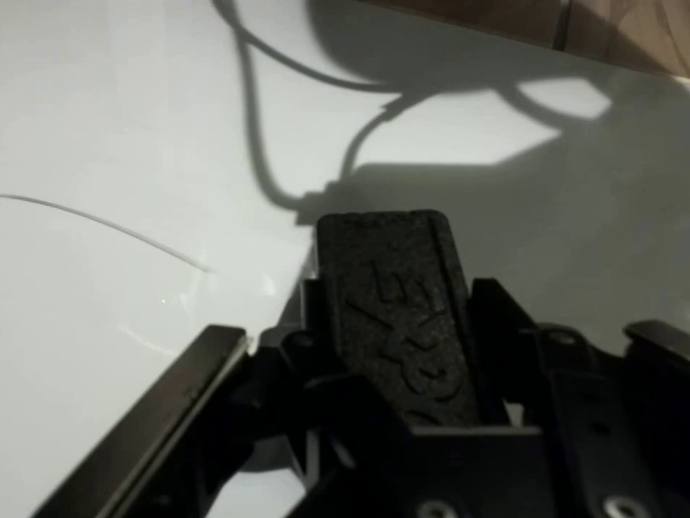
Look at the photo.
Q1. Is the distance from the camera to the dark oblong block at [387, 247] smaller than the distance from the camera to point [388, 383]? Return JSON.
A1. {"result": false}

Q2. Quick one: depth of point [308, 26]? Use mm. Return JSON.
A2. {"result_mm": 426}

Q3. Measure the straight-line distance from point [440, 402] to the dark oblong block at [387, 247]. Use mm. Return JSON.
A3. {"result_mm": 54}

